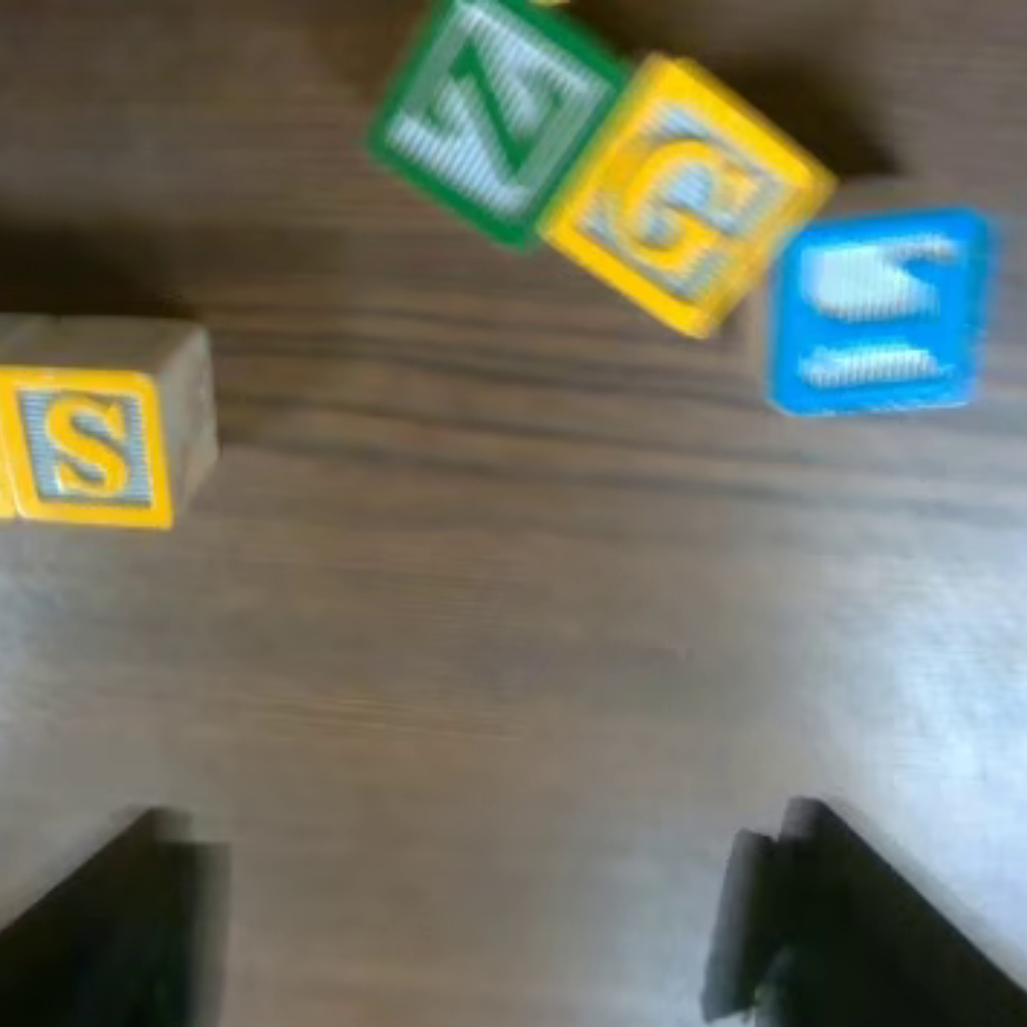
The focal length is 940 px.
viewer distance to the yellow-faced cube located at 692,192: 14 cm
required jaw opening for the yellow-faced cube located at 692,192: 3 cm
